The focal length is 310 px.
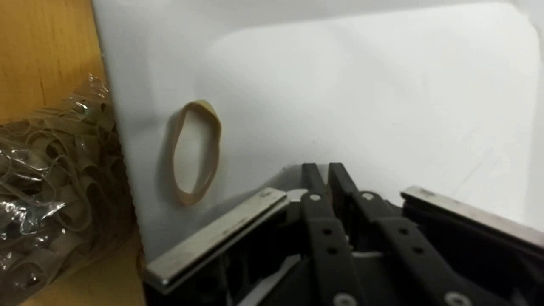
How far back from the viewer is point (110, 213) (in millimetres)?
253

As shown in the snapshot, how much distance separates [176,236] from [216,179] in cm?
4.2

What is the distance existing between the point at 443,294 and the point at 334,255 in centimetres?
2.6

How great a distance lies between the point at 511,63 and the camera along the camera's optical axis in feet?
0.544

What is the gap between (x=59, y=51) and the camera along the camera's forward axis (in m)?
0.301

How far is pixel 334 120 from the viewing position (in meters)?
0.170

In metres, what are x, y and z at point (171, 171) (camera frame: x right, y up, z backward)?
(-0.053, -0.010, -0.166)

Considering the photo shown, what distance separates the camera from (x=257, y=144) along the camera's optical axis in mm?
171

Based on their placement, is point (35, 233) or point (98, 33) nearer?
point (98, 33)

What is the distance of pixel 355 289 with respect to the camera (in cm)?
7.1

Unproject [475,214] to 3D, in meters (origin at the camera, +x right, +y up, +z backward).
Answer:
(0.071, -0.021, -0.109)

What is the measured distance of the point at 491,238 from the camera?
99 mm

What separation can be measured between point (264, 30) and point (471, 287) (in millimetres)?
135

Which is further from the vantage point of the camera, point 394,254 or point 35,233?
point 35,233

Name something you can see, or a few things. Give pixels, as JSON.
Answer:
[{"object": "tan rubber band", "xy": [197, 151]}]

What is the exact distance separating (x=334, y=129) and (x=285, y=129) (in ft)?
0.088

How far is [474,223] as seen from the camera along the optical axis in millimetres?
105

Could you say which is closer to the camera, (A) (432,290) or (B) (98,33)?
(A) (432,290)
